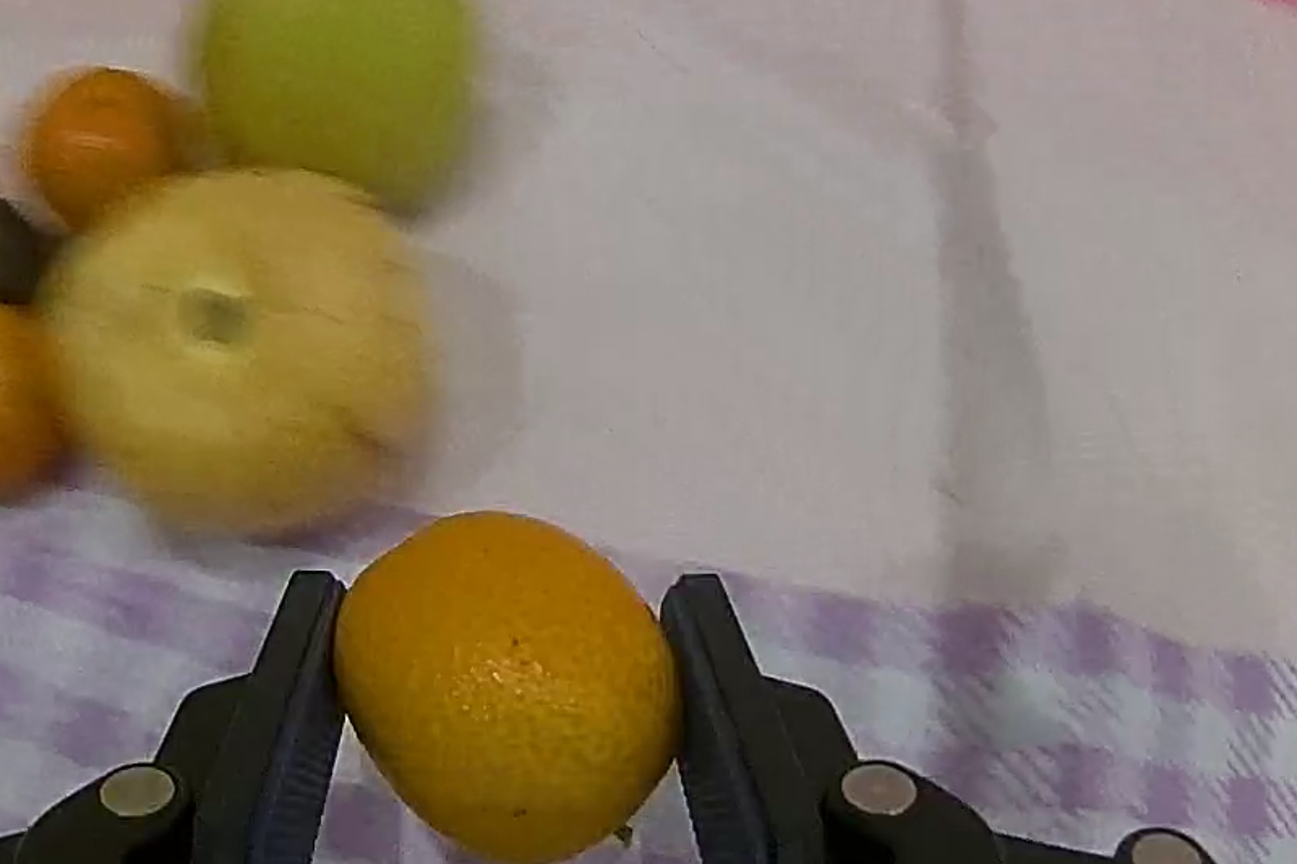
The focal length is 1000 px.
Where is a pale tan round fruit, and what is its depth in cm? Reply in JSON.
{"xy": [242, 318], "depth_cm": 15.8}
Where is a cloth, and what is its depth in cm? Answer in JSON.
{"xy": [1232, 420], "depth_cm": 18.3}
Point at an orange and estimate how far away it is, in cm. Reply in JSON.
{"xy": [503, 668], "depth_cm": 9.4}
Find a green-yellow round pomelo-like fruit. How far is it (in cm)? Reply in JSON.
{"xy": [341, 39], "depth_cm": 18.3}
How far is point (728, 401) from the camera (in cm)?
19.3
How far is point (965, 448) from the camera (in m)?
0.182
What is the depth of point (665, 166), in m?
0.227
